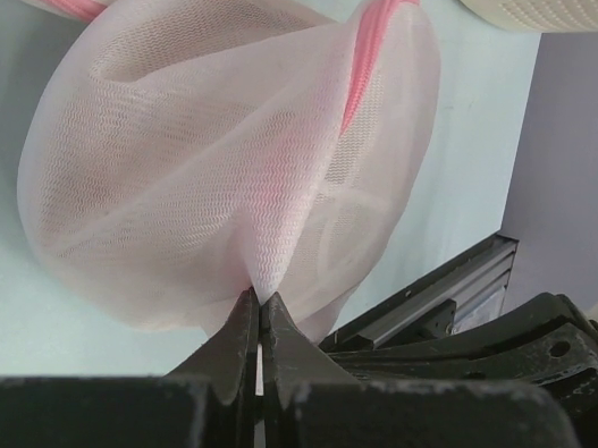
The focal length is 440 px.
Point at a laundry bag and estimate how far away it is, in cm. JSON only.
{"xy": [193, 170], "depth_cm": 13.7}
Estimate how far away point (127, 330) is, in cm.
23.9
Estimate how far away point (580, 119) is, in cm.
57.0
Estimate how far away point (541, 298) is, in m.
0.20
